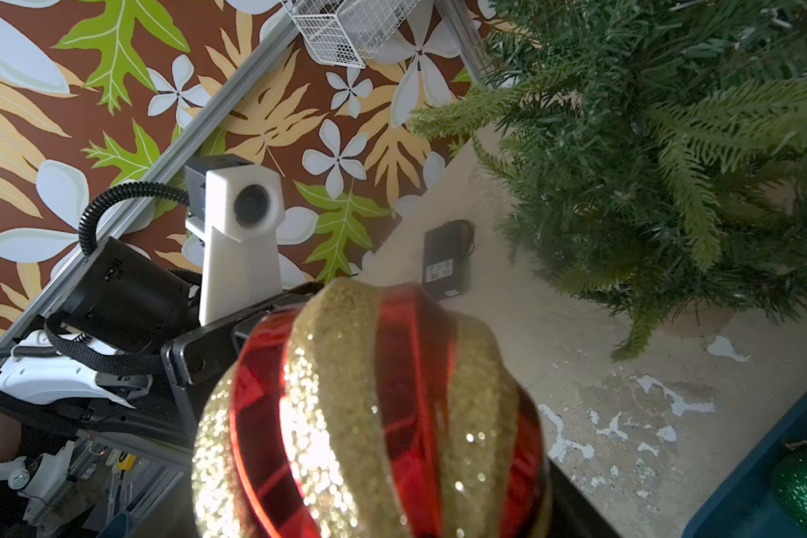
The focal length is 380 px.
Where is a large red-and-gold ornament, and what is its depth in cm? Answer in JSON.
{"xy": [369, 465], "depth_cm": 5.9}
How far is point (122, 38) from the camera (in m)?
0.56
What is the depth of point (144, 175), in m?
0.62
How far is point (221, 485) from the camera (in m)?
0.07
